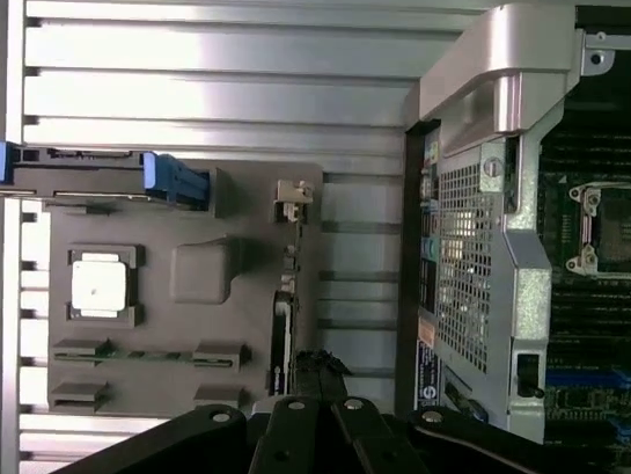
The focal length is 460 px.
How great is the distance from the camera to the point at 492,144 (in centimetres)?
22.3

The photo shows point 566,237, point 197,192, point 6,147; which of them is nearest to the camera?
point 6,147

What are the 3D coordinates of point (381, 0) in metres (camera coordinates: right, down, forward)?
(0.054, -0.193, 0.370)

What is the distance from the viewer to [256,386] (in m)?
0.370

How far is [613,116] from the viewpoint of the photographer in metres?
0.360

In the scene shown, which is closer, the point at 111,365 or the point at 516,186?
the point at 516,186

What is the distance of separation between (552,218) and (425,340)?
0.139 meters

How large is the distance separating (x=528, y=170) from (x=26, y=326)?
15.29 inches

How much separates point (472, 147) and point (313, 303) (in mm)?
177

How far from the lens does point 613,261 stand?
36.5 centimetres

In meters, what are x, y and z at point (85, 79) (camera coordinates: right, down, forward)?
(-0.190, -0.130, 0.364)

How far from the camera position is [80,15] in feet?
1.189

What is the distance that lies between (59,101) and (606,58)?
14.89 inches

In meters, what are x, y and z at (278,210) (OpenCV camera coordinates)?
(-0.027, -0.019, 0.331)

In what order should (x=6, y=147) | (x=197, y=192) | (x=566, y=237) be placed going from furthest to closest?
1. (x=566, y=237)
2. (x=197, y=192)
3. (x=6, y=147)

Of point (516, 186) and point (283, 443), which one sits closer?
point (283, 443)

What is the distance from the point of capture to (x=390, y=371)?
38.2cm

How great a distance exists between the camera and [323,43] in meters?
0.370

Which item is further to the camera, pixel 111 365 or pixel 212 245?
pixel 111 365

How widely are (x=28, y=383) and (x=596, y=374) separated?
1.517 ft

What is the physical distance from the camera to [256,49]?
36.8 cm

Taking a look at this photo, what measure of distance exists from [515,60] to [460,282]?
129mm

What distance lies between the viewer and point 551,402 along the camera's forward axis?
0.369m
